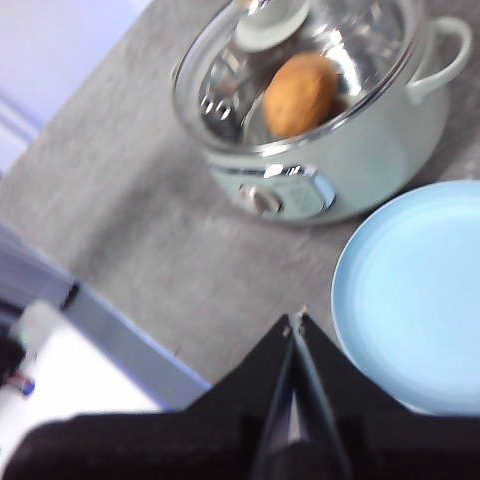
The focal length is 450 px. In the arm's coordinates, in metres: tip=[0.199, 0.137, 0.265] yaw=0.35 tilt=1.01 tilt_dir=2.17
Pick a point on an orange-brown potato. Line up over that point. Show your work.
Orange-brown potato: pixel (302, 95)
Spot straight below the gripper: (414, 455)
Error right in the picture ≈ -0.050 m
Error up in the picture ≈ 0.297 m
Picture right, in the arm's axes = (cos(yaw), sin(yaw)) = (cos(0.35), sin(0.35)) = (0.939, 0.343)
Picture up, in the arm's axes = (-sin(yaw), cos(yaw)) = (-0.343, 0.939)
Move = error right × picture right + error up × picture up = -0.050 × (0.939, 0.343) + 0.297 × (-0.343, 0.939) = (-0.149, 0.262) m
Target = tip + move = (0.199, 0.137) + (-0.149, 0.262) = (0.050, 0.399) m
Length of the move = √((-0.149)² + 0.262²) = 0.301 m
Lined up to begin with (within 0.02 m)? 0.301 ≥ 0.02, so no
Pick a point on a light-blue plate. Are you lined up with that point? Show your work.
Light-blue plate: pixel (467, 294)
Spot straight below the gripper: (414, 455)
Error right in the picture ≈ 0.060 m
Error up in the picture ≈ 0.117 m
Picture right, in the arm's axes = (cos(yaw), sin(yaw)) = (cos(0.35), sin(0.35)) = (0.939, 0.343)
Picture up, in the arm's axes = (-sin(yaw), cos(yaw)) = (-0.343, 0.939)
Move = error right × picture right + error up × picture up = 0.060 × (0.939, 0.343) + 0.117 × (-0.343, 0.939) = (0.016, 0.130) m
Target = tip + move = (0.199, 0.137) + (0.016, 0.130) = (0.215, 0.267) m
Length of the move = √(0.016² + 0.130²) = 0.131 m
Lined up (within 0.02 m)? 0.131 ≥ 0.02, so no
